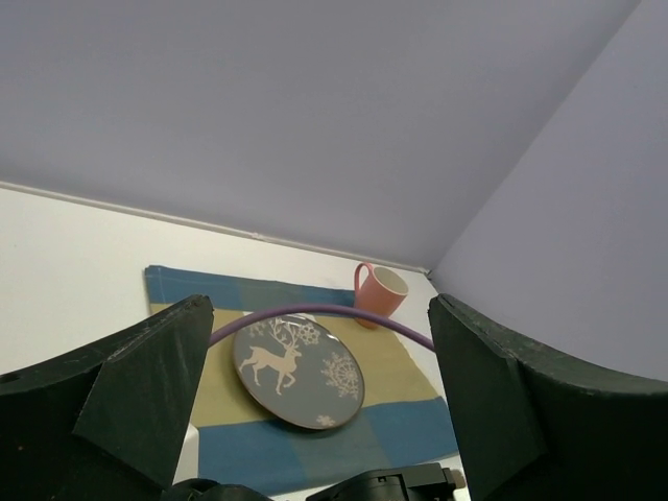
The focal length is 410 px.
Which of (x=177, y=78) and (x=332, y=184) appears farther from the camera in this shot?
(x=332, y=184)

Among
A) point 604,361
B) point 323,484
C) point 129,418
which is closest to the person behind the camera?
point 129,418

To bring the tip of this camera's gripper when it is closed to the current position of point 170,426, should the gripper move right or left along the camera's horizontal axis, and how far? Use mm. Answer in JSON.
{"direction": "left", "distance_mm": 41}

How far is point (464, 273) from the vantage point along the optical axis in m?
1.099

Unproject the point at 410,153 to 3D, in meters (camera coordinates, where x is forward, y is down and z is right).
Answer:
(0.894, -0.225, 0.162)

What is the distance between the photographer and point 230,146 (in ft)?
2.443

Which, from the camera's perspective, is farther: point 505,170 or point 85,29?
point 505,170

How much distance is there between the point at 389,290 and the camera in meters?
0.739

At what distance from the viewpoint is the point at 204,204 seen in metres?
0.801

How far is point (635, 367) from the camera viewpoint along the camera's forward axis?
755mm

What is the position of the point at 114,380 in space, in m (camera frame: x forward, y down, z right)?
(0.086, 0.026, -0.047)

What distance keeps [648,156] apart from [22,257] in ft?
3.502

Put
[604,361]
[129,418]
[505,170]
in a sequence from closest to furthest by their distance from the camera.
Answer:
[129,418] → [604,361] → [505,170]

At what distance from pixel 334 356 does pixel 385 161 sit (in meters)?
0.444

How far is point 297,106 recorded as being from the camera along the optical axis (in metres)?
0.740

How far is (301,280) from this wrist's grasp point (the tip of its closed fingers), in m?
0.668

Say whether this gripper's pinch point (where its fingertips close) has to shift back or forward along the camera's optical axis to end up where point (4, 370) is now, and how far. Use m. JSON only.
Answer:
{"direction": "forward", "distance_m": 0.261}

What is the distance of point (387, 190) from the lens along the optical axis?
938 mm

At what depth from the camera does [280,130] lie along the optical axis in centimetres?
75.9

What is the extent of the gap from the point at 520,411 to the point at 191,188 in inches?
30.49

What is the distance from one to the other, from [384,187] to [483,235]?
1.065 feet

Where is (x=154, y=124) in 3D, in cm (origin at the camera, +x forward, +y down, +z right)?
(67.5, -21.9, -30.3)

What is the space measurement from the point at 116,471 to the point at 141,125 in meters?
0.695

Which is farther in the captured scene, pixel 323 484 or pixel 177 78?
pixel 177 78

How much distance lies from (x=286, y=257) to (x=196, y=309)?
28.50 inches

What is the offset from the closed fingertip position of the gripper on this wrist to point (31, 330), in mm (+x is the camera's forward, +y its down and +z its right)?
(308, 67, -340)

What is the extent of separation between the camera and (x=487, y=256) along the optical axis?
104.9 centimetres
